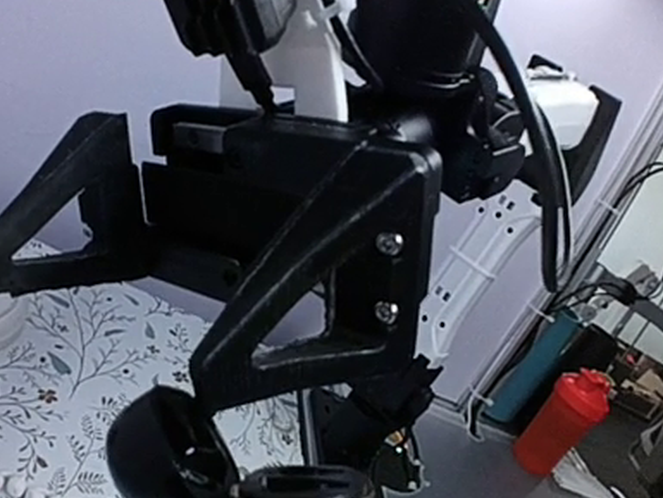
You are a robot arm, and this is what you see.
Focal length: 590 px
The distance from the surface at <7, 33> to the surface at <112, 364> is 17 in.
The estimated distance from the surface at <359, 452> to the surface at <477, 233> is 10 in.
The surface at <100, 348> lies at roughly 22 in from the camera.
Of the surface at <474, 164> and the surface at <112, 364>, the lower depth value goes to the surface at <474, 164>.
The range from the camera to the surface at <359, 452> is 23 in.
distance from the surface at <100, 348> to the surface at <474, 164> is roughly 17 in
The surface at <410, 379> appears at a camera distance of 21 in.
